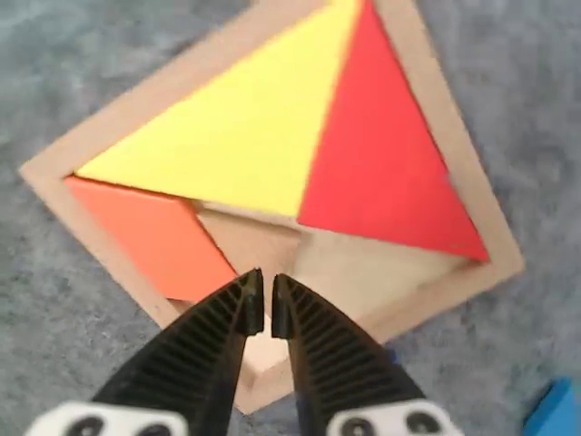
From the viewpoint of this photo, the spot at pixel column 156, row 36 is 0.120 meters away.
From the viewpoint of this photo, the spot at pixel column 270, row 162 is 0.127 meters away.
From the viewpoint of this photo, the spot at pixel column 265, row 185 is 0.129 meters away.
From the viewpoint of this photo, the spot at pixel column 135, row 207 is 0.130 meters away.
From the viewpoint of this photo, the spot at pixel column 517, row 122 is 0.140 meters away.
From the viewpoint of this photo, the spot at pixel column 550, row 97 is 0.138 meters away.
